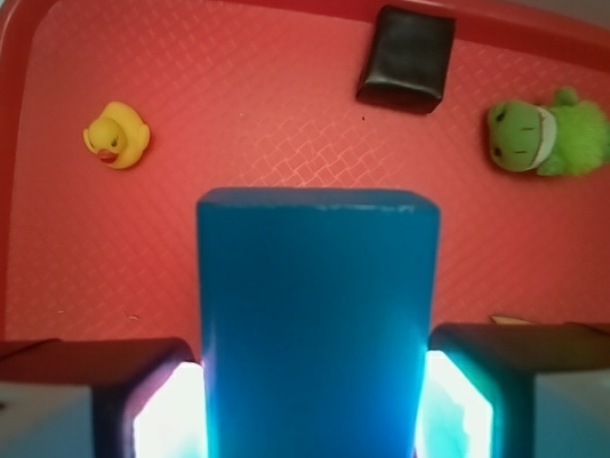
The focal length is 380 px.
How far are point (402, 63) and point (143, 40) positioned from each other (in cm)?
14.4

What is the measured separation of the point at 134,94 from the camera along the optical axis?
0.207 metres

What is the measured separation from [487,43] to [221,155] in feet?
0.551

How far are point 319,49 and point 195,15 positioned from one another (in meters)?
0.073

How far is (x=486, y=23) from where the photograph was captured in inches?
8.01

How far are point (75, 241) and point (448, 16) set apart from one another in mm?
246

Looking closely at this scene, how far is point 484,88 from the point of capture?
217mm

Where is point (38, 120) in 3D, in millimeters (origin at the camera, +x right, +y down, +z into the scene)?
(-155, -63, 206)

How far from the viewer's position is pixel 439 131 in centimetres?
21.7

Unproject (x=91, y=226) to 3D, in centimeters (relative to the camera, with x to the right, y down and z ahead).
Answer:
(-12.3, -0.1, 21.2)

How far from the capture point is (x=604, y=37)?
0.668 feet

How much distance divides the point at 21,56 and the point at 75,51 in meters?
0.033

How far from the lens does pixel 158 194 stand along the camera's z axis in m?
0.212

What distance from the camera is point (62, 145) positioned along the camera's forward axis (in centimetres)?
20.8

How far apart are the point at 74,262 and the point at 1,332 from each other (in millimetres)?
67

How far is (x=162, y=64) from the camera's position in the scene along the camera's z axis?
0.679ft

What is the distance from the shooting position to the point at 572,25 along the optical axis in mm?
203

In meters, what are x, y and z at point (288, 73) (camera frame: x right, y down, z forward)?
(-0.009, -0.088, 0.211)
